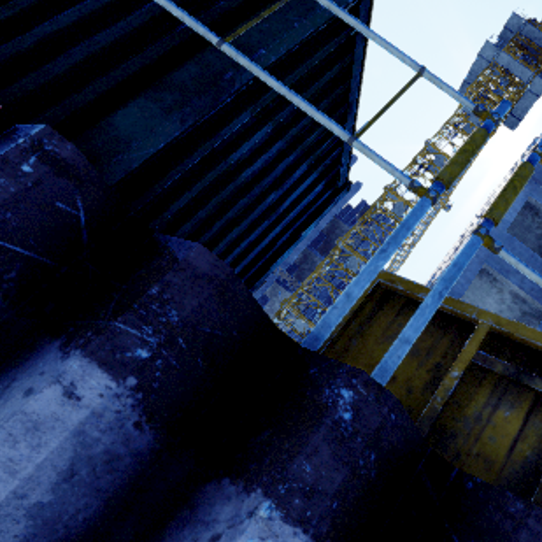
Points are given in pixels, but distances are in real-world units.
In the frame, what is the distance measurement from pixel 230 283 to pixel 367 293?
9.73ft

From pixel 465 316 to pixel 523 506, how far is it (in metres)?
2.74

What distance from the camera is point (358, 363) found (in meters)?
3.96

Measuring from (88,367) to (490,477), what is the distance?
2669 millimetres

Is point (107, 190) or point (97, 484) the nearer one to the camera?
point (97, 484)

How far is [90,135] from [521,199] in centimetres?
2126

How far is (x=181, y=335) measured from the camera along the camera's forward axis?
53.4 inches

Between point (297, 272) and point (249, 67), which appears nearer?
point (249, 67)

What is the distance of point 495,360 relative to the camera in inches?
140

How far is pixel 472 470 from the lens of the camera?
10.5 feet

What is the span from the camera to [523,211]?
73.7 ft

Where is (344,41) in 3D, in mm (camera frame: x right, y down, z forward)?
(537, -1644, 3893)

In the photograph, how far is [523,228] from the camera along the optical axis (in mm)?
23198

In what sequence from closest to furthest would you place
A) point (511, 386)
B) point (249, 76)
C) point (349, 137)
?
point (349, 137), point (249, 76), point (511, 386)

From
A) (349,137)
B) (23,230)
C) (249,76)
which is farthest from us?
(249,76)

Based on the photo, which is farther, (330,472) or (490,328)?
(490,328)

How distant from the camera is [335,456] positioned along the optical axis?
1249 mm

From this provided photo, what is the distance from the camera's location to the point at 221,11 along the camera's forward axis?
3.18 metres

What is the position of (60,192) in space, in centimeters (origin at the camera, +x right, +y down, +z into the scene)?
(-50, -20, 151)

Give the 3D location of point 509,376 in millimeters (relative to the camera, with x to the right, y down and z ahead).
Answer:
(1544, 681, 3438)

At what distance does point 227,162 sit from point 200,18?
2.73ft

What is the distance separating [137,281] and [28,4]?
2.47 meters

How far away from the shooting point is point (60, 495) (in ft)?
4.10
